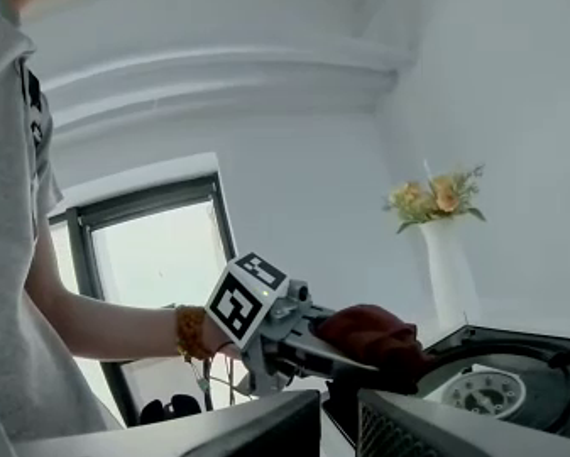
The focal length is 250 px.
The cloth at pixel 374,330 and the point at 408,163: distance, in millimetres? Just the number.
1398
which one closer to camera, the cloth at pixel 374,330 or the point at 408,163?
cloth at pixel 374,330
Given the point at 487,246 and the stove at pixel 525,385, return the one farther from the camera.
point at 487,246
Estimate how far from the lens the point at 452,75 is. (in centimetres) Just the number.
94.8
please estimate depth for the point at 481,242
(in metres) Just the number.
0.963
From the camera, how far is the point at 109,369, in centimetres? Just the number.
120.0
